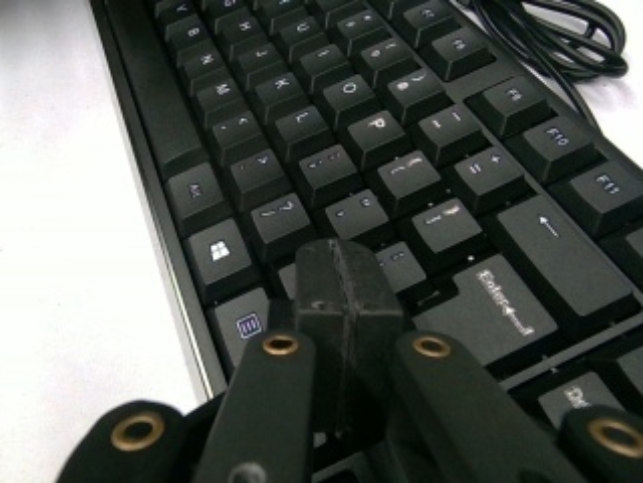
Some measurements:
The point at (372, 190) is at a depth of 13 centimeters.
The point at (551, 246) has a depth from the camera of 11 centimeters.
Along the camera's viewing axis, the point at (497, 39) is 18 centimeters out.
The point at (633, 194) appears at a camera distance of 12 centimeters.
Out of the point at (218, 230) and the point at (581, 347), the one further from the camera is the point at (218, 230).
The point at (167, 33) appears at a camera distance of 17 centimeters.
